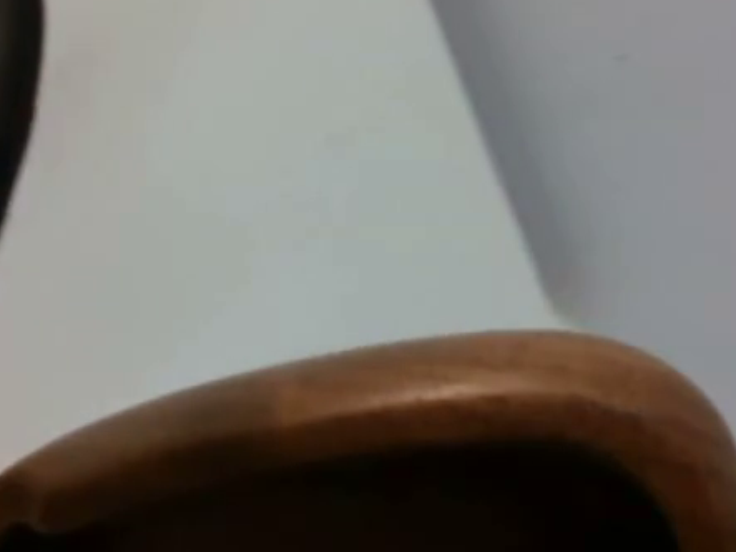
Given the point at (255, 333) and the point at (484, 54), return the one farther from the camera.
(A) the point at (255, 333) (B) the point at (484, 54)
B

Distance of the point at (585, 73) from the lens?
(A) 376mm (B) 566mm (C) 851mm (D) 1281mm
B

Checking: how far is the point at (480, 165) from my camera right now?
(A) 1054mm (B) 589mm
B

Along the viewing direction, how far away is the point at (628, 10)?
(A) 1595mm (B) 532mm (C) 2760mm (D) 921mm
B

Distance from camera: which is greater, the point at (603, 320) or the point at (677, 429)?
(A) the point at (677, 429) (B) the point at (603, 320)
B

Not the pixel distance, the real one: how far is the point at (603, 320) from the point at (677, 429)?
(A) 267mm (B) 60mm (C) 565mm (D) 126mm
C

